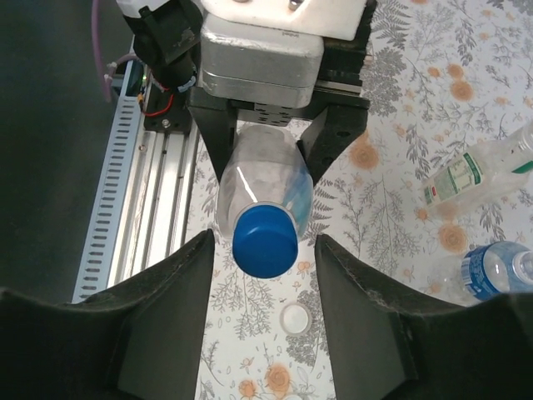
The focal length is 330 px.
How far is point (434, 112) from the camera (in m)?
0.536
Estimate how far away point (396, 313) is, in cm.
5.8
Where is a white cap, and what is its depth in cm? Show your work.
Pixel: (295, 317)
Edges: (280, 319), (311, 319)
Span in the image = 311 - 280 = 31 px
Physical span ≈ 4.1 cm
Distance from the camera = focal length × physical span / span in the image = 330 × 4.1 / 31 = 43.6 cm
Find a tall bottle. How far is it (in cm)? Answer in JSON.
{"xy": [265, 192], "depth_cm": 17.4}
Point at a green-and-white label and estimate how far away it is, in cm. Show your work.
Pixel: (463, 175)
Edges: (444, 168), (457, 194)
Span in the image = √((457 - 444)² + (194 - 168)²) = 29 px
Physical span ≈ 3.7 cm
Distance from the camera = focal length × physical span / span in the image = 330 × 3.7 / 29 = 42.1 cm
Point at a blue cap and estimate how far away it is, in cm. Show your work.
Pixel: (265, 239)
Edges: (265, 205), (265, 277)
Span in the image = 277 - 205 = 72 px
Physical span ≈ 3.4 cm
Distance from the camera = focal length × physical span / span in the image = 330 × 3.4 / 72 = 15.6 cm
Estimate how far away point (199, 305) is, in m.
0.114
